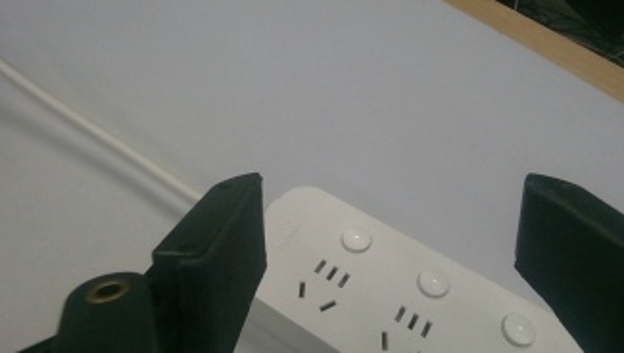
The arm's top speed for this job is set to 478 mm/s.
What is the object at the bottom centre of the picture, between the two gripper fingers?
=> It is a white power strip.
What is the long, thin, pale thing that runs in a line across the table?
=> It is a white power cable.
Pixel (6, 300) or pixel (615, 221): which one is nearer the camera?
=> Weighing pixel (6, 300) against pixel (615, 221) for camera distance, the nearer is pixel (615, 221).
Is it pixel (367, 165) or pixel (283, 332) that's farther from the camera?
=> For pixel (367, 165) versus pixel (283, 332), the deeper object is pixel (367, 165).
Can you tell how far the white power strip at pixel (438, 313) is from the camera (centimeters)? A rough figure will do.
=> In this image, the depth of the white power strip at pixel (438, 313) is roughly 18 cm.
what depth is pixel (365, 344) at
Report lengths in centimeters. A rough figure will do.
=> The depth of pixel (365, 344) is 17 cm.
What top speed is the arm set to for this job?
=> The arm's top speed is set to 478 mm/s.
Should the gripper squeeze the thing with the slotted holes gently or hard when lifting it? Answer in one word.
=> Gently
